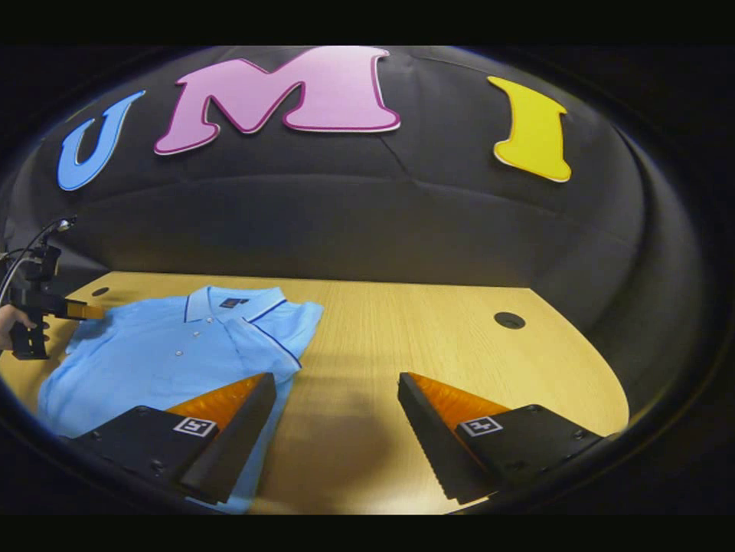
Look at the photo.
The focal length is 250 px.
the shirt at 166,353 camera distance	217 mm
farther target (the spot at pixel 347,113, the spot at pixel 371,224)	the spot at pixel 371,224
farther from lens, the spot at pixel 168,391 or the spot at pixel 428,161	the spot at pixel 428,161
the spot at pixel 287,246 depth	427 mm
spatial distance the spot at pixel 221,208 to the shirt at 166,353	287 mm
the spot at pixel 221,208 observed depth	358 mm
